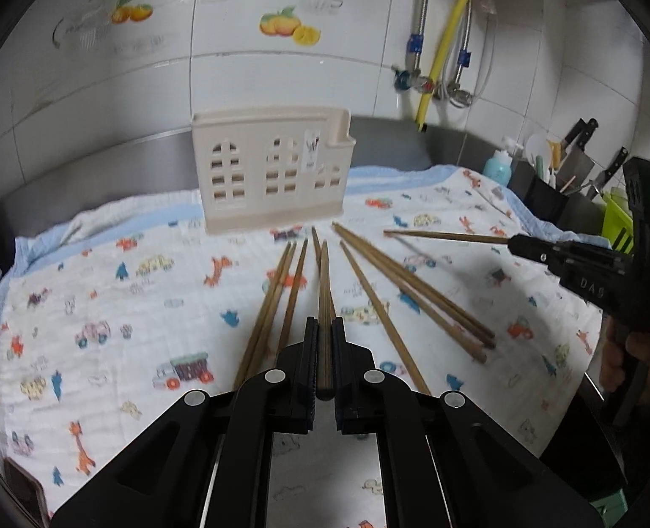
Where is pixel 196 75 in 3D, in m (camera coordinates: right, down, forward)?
(-0.184, -0.266, 0.264)

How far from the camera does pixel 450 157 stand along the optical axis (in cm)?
58.3

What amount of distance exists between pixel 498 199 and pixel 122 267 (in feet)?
2.208

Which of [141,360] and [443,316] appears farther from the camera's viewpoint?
[443,316]

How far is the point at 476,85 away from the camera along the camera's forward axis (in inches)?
18.64

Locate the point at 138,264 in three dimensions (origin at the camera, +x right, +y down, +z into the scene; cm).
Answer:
(-21.8, 0.2, 24.9)

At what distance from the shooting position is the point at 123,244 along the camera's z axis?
0.269 metres

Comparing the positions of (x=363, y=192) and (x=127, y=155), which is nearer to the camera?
(x=127, y=155)

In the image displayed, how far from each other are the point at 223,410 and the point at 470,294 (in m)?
0.293

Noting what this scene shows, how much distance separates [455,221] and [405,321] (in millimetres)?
244

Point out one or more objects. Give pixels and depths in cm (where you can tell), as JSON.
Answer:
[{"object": "cartoon-print white cloth", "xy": [112, 307], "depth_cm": 20.2}, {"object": "chopstick", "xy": [324, 298]}, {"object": "beige house-shaped plastic holder", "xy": [272, 171], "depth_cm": 27.7}]

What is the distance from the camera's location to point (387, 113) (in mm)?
452

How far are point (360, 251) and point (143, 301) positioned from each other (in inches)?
9.73

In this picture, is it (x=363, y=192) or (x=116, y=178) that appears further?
(x=363, y=192)

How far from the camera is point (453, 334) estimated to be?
9.04 inches

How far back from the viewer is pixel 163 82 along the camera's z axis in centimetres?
24.4

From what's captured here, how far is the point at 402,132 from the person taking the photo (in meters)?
0.469

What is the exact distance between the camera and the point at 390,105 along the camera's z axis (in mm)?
441
